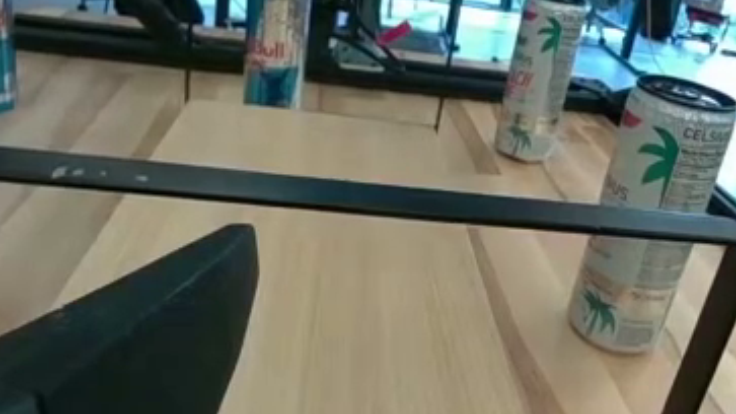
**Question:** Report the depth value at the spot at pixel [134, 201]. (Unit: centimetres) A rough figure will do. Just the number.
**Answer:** 46

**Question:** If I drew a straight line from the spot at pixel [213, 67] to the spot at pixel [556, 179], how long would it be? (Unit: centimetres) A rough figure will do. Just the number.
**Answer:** 40

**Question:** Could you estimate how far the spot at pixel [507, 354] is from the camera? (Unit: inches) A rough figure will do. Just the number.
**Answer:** 14

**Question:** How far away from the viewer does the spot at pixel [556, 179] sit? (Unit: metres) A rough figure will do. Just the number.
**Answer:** 0.58

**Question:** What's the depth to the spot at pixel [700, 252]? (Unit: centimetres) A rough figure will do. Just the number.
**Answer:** 49

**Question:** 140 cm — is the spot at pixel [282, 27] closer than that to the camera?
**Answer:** yes

